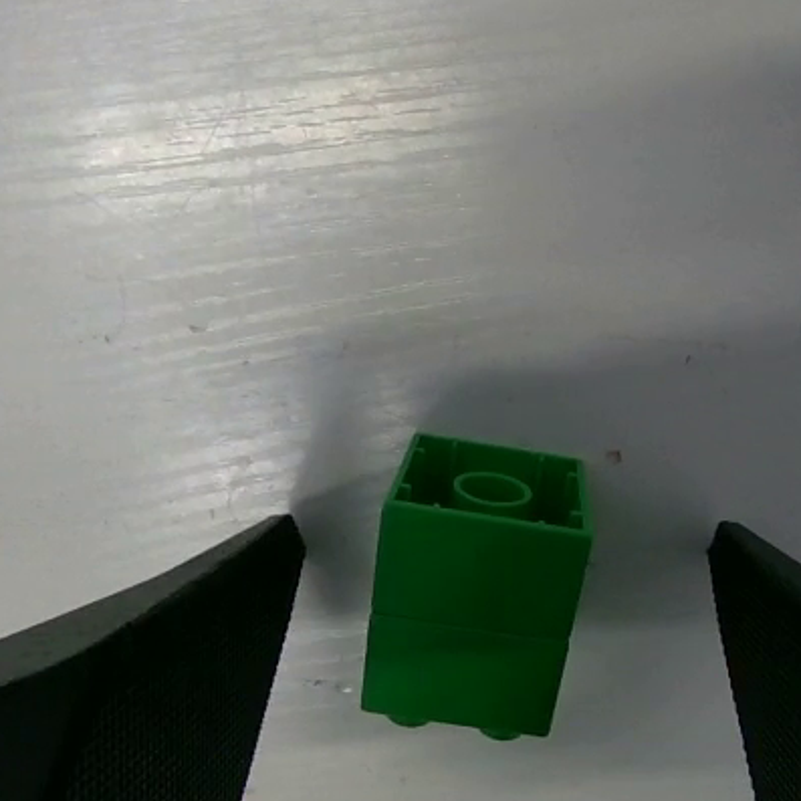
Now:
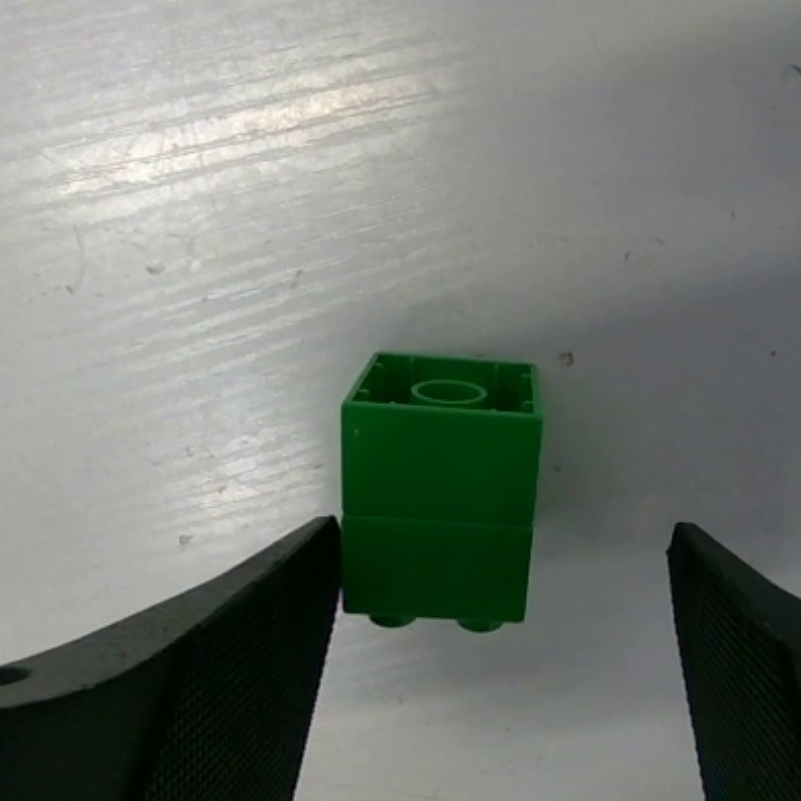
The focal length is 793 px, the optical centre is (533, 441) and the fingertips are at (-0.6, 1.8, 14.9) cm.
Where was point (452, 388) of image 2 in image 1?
[496, 484]
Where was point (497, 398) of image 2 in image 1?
[542, 500]
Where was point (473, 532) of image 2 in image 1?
[504, 642]
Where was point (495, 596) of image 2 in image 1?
[520, 708]
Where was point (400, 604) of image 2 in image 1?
[420, 707]
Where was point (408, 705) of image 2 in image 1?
[411, 784]
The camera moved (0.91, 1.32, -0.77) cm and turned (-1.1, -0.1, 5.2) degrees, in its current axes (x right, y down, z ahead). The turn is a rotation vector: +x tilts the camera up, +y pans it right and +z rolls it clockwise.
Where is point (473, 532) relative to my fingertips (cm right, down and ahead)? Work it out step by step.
Same point in image 1: (504, 642)
Lens distortion: small
Corrected for the turn = (504, 642) rotated by (1.1, 0.1, -5.2) degrees = (523, 628)
Disparity in y = 628 - 532 = 96 px
Pixels from centre = 628 - 441 = 187 px
Depth = (focal length · move down - pixels from centre · move ahead) / disparity = (793 · 1.32 - 187 · (-0.77)) / 96 = (1046.76 - (-143.99)) / 96 = 1190.75 / 96 = 12.4 cm
Right of the camera = (x - centre x) · depth / focal length = (473 - 533) · 12.4 / 793 = -0.9 cm
Down from the camera = (y - centre y) · depth / focal length = (532 - 441) · 12.4 / 793 = 1.4 cm
Offset = (right, down, depth) - fingertips = (-0.9, 1.4, 12.4) - (-0.6, 1.8, 14.9) = (-0.3, -0.4, -2.5) cm
If I closed now, would that point be between the fingertips? no
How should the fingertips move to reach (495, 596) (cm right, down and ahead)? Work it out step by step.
Same point in image 1: (520, 708)
Lens distortion: small
Corrected for the turn = (520, 708) rotated by (1.1, 0.1, -5.2) degrees = (545, 691)
Disparity in y = 691 - 596 = 95 px
Pixels from centre = 691 - 441 = 250 px
Depth = (focal length · move down - pixels from centre · move ahead) / disparity = (793 · 1.32 - 250 · (-0.77)) / 95 = (1046.76 - (-192.5)) / 95 = 1239.26 / 95 = 13.0 cm
Right of the camera = (x - centre x) · depth / focal length = (495 - 533) · 13.0 / 793 = -0.6 cm
Down from the camera = (y - centre y) · depth / focal length = (596 - 441) · 13.0 / 793 = 2.5 cm
Offset = (right, down, depth) - fingertips = (-0.6, 2.5, 13.0) - (-0.6, 1.8, 14.9) = (0.0, 0.7, -1.9) cm
If I closed now, would that point be between the fingertips? yes
